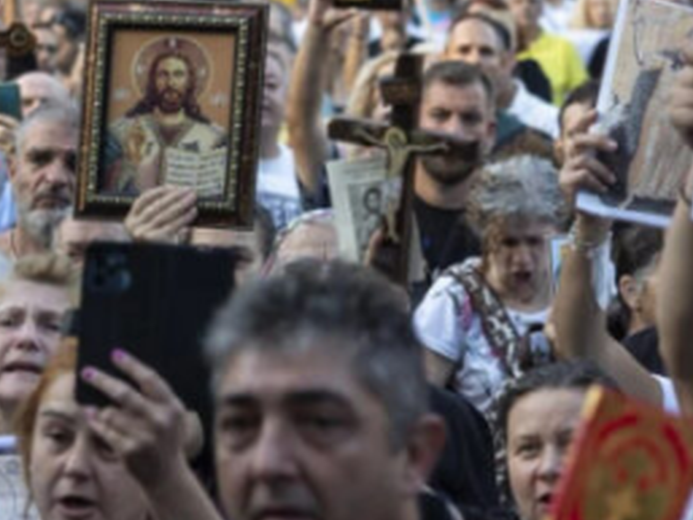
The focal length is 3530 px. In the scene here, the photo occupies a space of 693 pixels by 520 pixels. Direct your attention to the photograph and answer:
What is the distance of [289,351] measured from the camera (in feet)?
14.3

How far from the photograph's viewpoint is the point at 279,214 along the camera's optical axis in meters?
11.1

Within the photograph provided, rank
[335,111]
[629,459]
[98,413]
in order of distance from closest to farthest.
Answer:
[629,459] → [98,413] → [335,111]

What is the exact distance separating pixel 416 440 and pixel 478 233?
5524 mm

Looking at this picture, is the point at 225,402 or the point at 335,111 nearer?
the point at 225,402

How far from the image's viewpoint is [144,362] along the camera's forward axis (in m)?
5.25

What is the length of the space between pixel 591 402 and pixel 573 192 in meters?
2.93

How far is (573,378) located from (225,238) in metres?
2.12

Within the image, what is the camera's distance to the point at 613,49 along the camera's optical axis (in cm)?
734

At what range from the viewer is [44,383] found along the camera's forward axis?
6138mm

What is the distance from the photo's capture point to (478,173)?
32.4 feet

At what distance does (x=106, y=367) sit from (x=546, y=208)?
399 cm

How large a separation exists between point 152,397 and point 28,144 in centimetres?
486

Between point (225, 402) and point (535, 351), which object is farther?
point (535, 351)

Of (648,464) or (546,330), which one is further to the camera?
(546,330)

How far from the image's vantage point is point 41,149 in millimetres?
9768

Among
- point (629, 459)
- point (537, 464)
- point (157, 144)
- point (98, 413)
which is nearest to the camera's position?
point (629, 459)

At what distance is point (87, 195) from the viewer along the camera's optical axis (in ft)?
27.0

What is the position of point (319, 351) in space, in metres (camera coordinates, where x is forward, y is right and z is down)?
(4.36, -0.03, 0.11)

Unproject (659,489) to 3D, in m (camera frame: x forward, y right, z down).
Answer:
(4.21, 0.37, 0.27)

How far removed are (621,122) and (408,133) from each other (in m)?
2.01

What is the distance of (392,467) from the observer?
4371 millimetres

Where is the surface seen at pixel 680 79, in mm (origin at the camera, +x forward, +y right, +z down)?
(5107, 481, -260)
